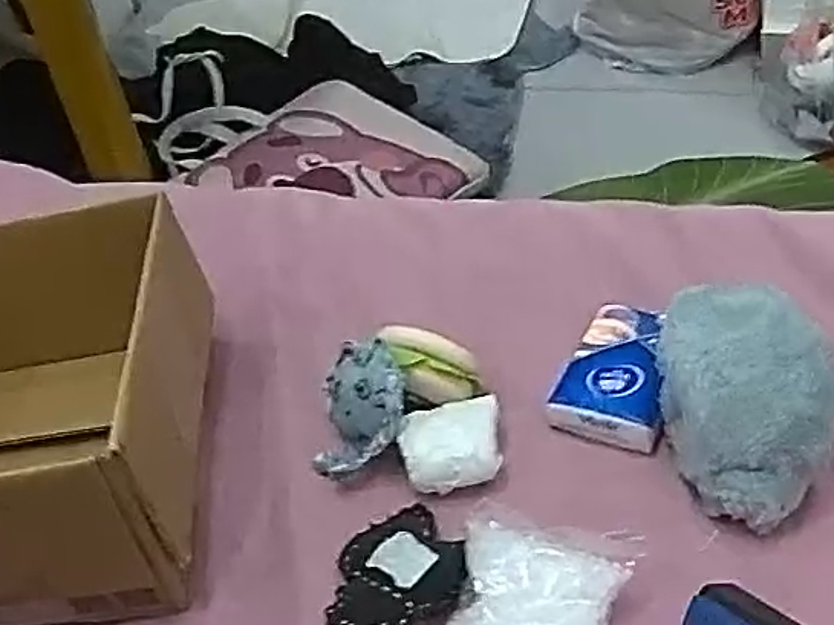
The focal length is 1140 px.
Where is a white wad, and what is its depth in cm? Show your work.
Position in the image: (450, 446)
Opposite edges: (401, 460), (499, 436)
Span in pixels = sqrt((499 - 401)**2 + (460 - 436)**2) = 101 px
Actual span ~ 4.3 cm
Depth = focal length * actual span / span in pixels = 1140 * 4.3 / 101 = 48.5 cm
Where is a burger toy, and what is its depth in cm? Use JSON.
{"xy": [436, 363], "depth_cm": 49.6}
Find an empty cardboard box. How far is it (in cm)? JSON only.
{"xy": [19, 423], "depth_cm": 57.8}
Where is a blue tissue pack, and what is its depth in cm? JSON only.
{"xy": [611, 380], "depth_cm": 48.8}
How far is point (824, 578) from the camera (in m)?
0.400
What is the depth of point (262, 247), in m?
0.646
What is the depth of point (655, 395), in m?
0.479
